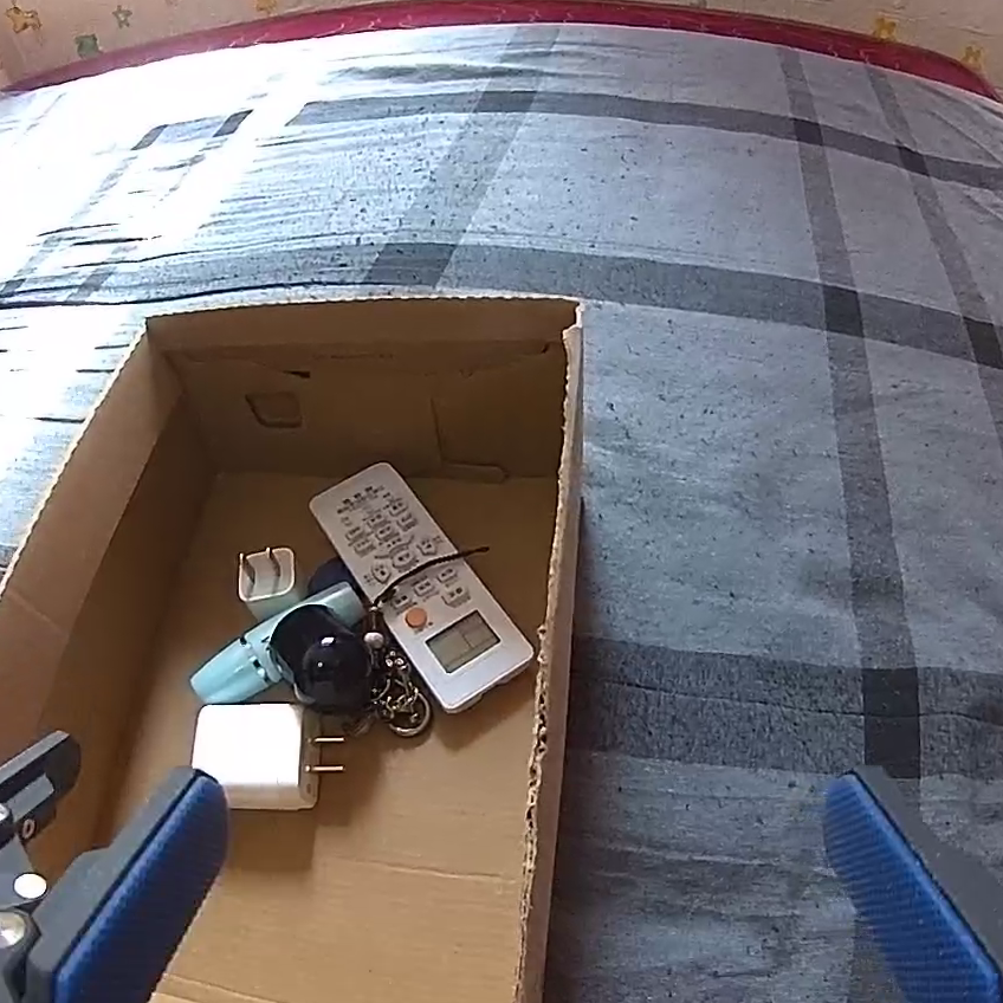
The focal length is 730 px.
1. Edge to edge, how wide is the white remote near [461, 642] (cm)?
4.1
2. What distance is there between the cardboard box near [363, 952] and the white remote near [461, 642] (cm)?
13.8
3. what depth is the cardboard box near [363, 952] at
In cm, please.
25.7
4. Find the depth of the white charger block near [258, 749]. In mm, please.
277
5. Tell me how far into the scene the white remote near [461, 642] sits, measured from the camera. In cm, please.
31.3
